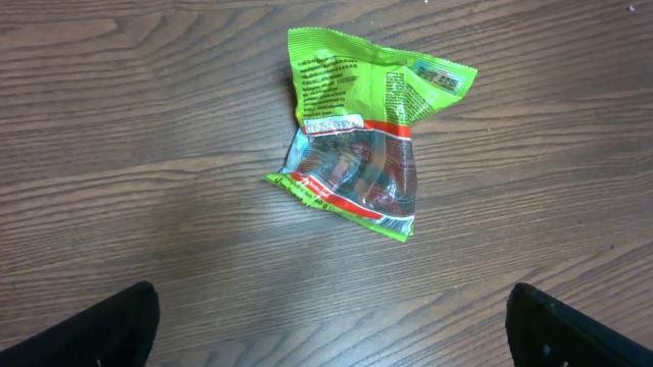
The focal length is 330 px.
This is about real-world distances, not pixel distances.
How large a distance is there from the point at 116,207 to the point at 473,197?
317mm

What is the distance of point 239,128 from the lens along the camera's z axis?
0.284 meters

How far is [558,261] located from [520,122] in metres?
0.147

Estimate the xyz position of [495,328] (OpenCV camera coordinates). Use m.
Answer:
(0.163, 0.141, 0.320)

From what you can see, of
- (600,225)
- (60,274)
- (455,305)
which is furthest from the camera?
(600,225)

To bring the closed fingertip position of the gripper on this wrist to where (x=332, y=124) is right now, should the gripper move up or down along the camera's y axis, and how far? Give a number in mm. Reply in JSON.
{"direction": "up", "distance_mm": 83}

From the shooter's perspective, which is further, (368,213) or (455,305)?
(455,305)

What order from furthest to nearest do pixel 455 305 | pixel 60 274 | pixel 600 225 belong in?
pixel 600 225 → pixel 455 305 → pixel 60 274

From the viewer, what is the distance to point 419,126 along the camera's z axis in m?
0.314

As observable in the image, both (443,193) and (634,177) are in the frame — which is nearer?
(443,193)

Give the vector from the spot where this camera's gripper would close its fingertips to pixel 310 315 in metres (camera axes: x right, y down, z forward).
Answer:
(-0.014, 0.081, 0.195)

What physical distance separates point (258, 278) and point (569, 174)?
1.082 feet

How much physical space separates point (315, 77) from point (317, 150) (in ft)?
0.192

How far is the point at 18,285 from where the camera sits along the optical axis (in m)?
0.251

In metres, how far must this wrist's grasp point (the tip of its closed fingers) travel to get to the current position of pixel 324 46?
0.196

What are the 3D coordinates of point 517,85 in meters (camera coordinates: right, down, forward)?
(0.193, -0.102, 0.334)

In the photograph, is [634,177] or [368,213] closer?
[368,213]

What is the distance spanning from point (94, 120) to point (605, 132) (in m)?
0.494

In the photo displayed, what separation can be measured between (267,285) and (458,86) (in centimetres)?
22.1

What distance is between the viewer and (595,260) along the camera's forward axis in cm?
34.4

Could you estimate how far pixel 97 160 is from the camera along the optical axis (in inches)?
10.36

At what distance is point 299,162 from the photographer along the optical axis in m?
0.279

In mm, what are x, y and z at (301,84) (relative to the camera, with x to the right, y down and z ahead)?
(-21, -79, 258)

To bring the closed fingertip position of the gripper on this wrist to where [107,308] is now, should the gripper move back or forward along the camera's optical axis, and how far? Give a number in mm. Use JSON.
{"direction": "back", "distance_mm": 20}

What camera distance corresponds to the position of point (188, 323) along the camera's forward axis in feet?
0.891

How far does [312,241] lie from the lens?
0.292m

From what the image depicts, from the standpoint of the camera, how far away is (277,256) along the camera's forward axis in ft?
0.939
